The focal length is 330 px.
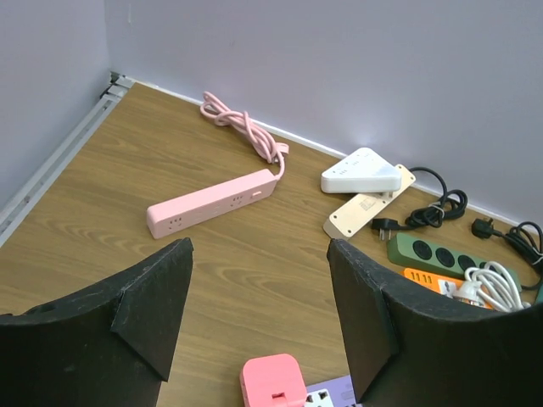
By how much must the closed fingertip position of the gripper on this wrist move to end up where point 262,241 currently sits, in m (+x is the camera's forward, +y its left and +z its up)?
(0.349, 0.011, -0.033)

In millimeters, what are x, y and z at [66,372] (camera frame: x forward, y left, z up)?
(62, 39, -31)

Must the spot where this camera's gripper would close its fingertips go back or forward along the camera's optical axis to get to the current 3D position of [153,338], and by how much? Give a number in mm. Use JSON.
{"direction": "back", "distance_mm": 47}

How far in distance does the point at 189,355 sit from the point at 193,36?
487 millimetres

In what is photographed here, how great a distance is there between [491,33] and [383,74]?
154 millimetres

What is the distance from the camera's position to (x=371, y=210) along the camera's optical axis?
0.56 meters

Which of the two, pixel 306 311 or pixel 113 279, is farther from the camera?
pixel 306 311

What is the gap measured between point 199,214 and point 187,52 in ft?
0.99

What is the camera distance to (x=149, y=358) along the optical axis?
9.9cm

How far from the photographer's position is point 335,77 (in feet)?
1.85

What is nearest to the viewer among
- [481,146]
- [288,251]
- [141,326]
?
[141,326]

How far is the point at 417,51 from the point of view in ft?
1.66

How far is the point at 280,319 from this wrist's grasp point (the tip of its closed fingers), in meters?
0.32

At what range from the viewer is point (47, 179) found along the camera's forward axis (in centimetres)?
45.5

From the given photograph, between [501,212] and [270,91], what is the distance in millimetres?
573

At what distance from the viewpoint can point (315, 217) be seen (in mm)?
557

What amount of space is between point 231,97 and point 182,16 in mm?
156

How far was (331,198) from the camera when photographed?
595mm

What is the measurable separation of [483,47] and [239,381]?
0.57m

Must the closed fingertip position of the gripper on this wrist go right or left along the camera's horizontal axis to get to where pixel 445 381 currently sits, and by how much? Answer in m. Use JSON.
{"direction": "right", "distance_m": 0.035}

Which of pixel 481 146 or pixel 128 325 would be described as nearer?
pixel 128 325

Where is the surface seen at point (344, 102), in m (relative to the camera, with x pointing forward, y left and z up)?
(0.596, -0.126, 0.191)

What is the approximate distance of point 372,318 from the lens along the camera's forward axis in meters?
0.09

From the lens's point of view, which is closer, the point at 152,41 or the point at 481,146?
the point at 152,41

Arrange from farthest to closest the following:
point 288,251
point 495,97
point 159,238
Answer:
point 495,97 → point 288,251 → point 159,238

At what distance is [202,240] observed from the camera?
0.47 metres

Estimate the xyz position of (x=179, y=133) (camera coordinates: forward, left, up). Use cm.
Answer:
(57.0, 16.2, 12.9)
